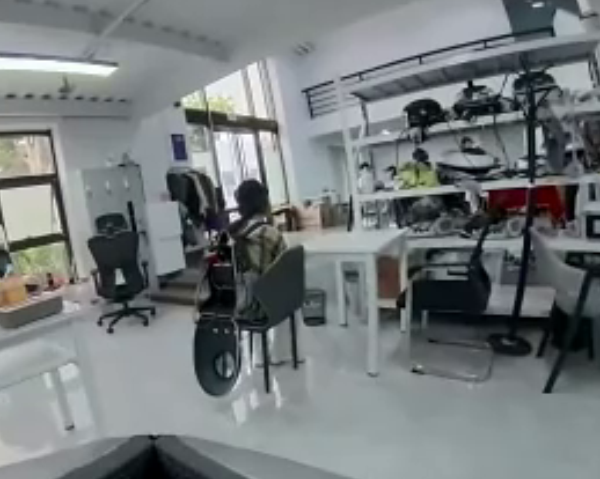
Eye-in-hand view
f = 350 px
The photo places point (177, 281) at a depth of 4.74 m.
The camera sees point (100, 35) at a depth of 2.37 m.
In this image, the depth of point (158, 223) is roughly 4.58 m.
In the real scene, point (1, 65) and point (3, 396) are separated by 2.62 m, point to point.
Of point (316, 24) and point (3, 396), the more distant from the viewpoint is point (316, 24).
